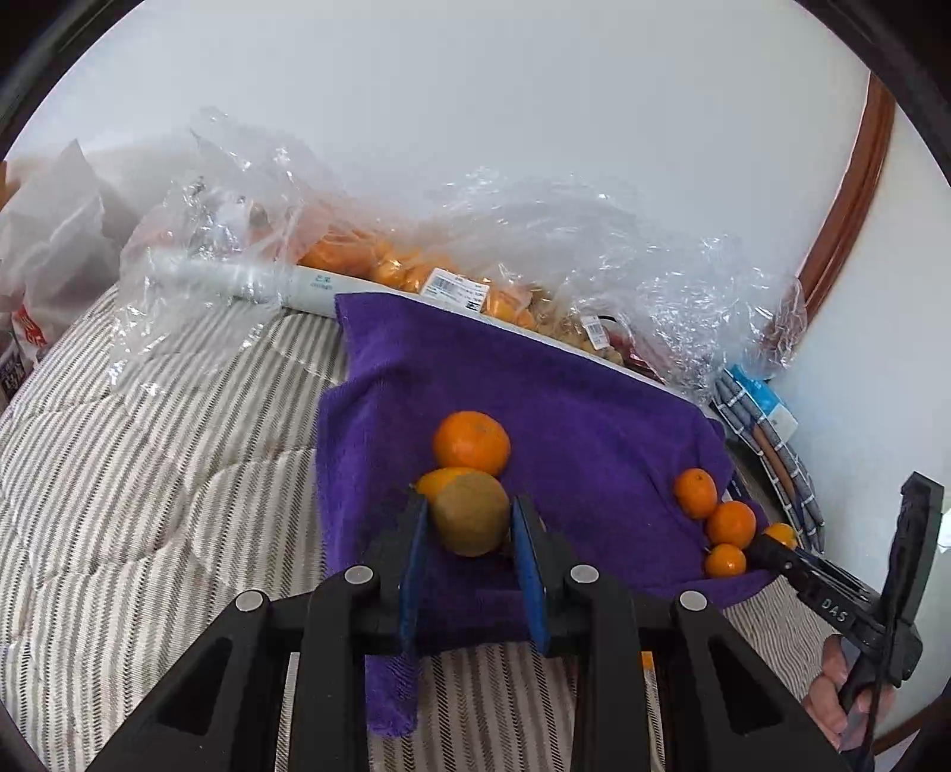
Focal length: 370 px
In a list sorted by decreasing x-coordinate, would an object exactly at the image centre come before or after the small orange at column 731, row 524? Answer: after
Which way do you tap the small orange at column 731, row 524, right or left in this view, to close the gap between it and the kiwi? Answer: left
